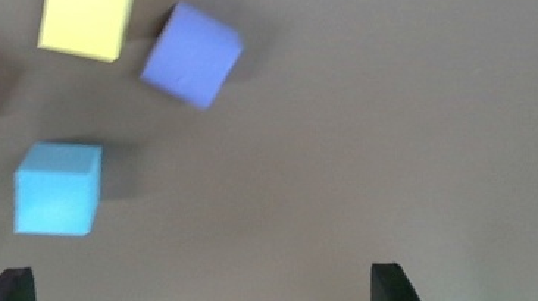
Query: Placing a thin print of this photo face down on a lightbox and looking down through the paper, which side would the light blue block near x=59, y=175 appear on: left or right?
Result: Right
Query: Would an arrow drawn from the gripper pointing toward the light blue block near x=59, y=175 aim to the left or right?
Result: Left
